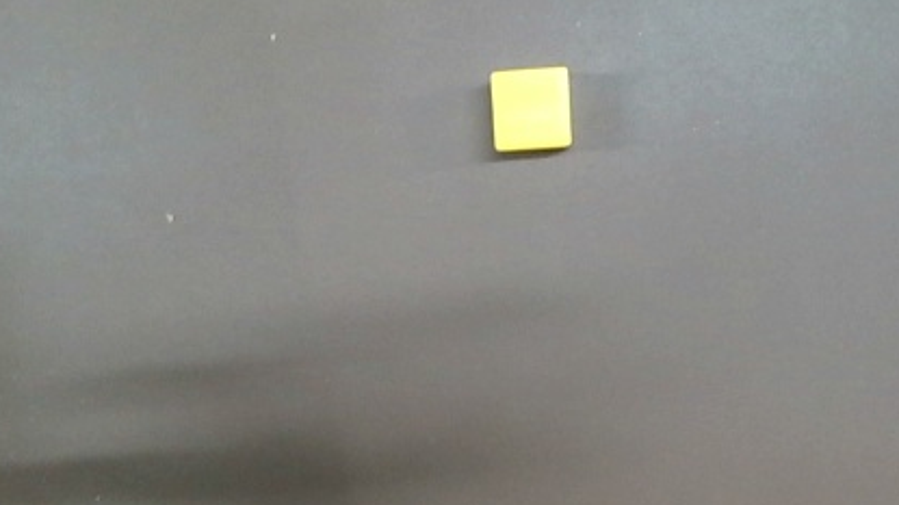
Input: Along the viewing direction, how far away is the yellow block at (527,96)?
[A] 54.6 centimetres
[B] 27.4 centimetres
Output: [A] 54.6 centimetres
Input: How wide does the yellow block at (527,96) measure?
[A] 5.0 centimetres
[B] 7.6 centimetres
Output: [A] 5.0 centimetres
